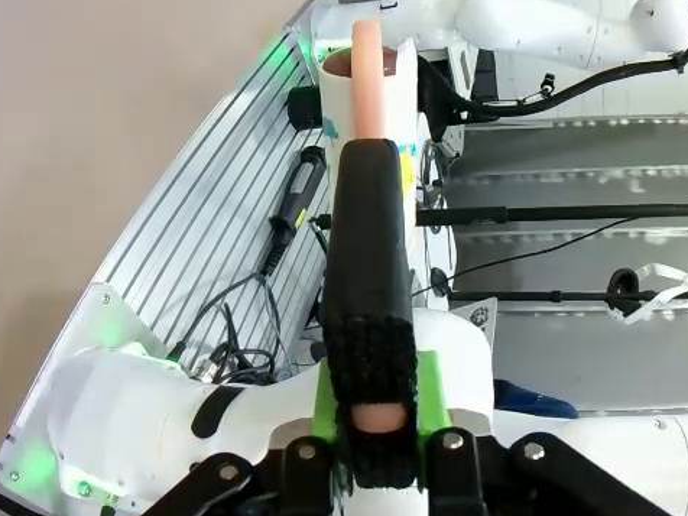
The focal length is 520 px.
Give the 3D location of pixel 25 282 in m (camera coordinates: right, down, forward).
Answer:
(-0.205, 0.016, 0.292)

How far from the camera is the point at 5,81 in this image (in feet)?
0.879

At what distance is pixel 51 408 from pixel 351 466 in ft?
1.434

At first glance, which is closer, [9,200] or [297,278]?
[9,200]

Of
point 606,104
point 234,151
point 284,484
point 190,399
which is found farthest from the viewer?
point 606,104

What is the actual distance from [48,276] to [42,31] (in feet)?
0.542

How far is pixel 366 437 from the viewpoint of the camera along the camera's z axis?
124mm

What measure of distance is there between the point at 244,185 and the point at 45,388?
0.440 metres

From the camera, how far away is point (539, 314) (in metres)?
3.118

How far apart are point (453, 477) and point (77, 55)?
361mm

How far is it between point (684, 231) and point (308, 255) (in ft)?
10.383

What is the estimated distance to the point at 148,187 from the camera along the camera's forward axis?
40.2 centimetres

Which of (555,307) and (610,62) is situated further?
(555,307)

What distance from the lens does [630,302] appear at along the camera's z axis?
1.442 meters

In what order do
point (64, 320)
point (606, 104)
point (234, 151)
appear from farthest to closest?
point (606, 104), point (234, 151), point (64, 320)

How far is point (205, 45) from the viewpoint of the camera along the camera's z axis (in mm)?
459

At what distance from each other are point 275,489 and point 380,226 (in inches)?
2.67

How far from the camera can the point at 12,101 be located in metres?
0.274

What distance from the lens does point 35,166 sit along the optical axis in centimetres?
29.7

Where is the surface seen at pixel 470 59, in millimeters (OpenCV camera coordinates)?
(603, -963, 2352)

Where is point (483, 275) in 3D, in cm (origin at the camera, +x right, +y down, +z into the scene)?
(94.5, 11.9, 344.8)

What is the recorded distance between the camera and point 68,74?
0.316 metres
